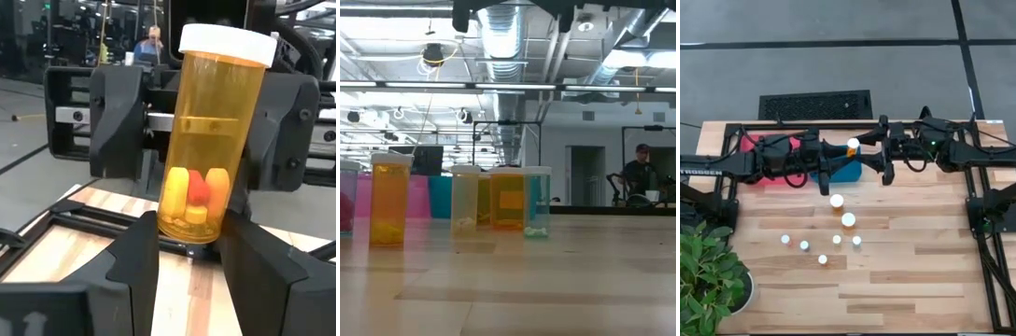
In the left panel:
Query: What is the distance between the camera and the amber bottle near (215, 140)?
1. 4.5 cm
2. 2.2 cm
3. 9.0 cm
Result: 3
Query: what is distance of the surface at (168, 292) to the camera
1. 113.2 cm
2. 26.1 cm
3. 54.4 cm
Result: 3
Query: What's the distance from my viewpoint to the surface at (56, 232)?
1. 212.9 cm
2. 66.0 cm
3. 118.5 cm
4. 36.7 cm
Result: 2
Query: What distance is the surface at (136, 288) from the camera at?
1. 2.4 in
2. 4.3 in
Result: 1
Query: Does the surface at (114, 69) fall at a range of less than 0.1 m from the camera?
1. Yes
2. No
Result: 2
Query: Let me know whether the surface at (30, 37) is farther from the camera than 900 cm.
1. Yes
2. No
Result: 2
